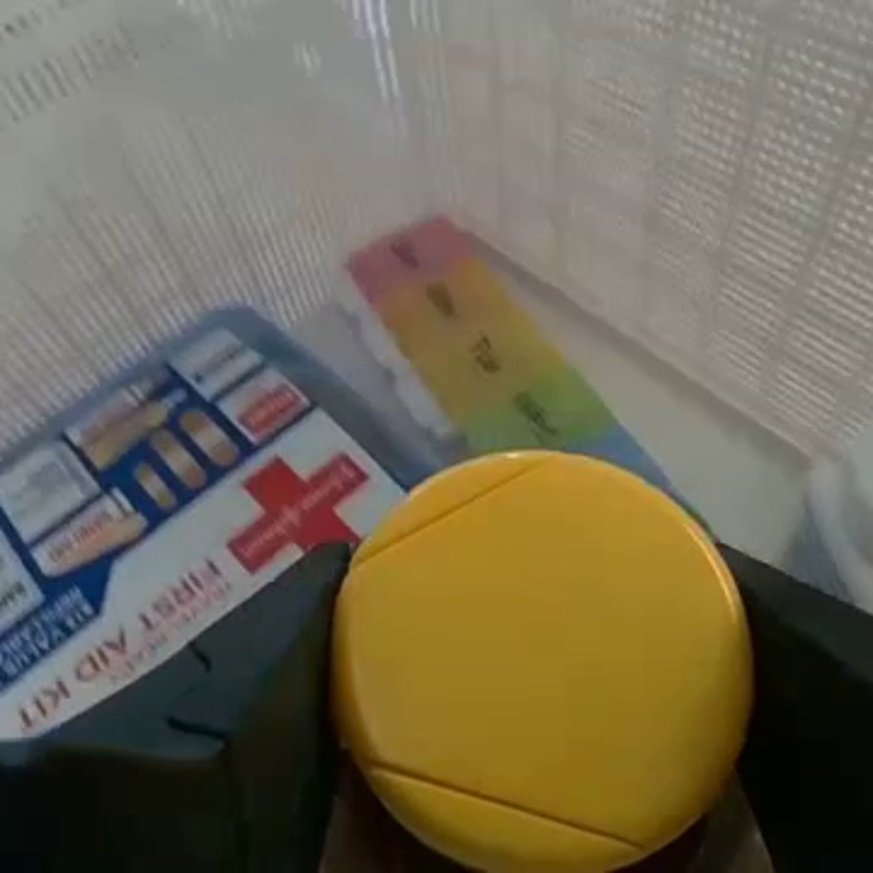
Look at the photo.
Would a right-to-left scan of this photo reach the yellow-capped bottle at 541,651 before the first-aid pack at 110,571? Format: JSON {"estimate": "yes"}
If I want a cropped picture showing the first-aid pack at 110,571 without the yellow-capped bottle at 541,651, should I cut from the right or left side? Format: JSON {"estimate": "right"}
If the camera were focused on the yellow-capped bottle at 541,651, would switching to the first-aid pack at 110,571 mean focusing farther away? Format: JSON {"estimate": "yes"}
